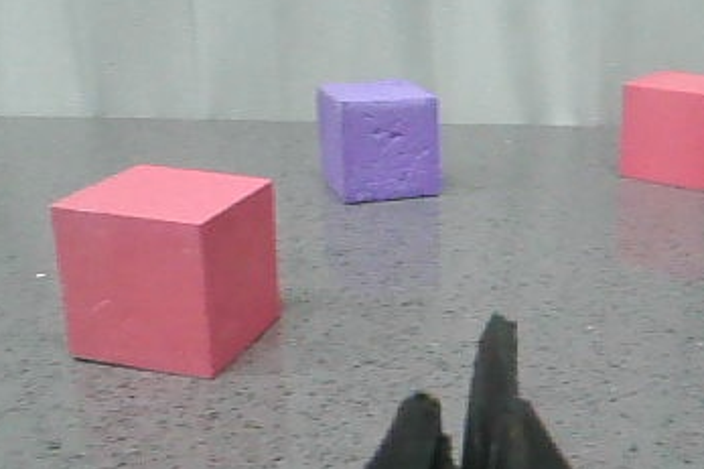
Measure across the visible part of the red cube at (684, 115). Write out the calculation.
True span ≈ 7.1 cm
Edges: (679, 186), (688, 74)
Apparent span = √((688 - 679)² + (186 - 74)²) = 112 px
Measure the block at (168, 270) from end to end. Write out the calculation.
True span ≈ 7.9 cm
Edges: (61, 277), (273, 265)
Apparent span = √((273 - 61)² + (277 - 265)²) = 212 px
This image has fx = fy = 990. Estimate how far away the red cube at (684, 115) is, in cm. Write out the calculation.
Depth = focal length × true span / apparent span = 990 × 7.1 / 112 = 62.8 cm
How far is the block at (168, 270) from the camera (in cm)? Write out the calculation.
Depth = focal length × true span / apparent span = 990 × 7.9 / 212 = 36.9 cm
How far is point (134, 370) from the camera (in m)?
0.38
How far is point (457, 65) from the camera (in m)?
0.78
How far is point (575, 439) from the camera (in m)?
0.33
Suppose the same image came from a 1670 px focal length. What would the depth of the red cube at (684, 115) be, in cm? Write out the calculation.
Depth = focal length × true span / apparent span = 1670 × 7.1 / 112 = 105.9 cm
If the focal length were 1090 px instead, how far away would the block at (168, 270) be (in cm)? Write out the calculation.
Depth = focal length × true span / apparent span = 1090 × 7.9 / 212 = 40.6 cm
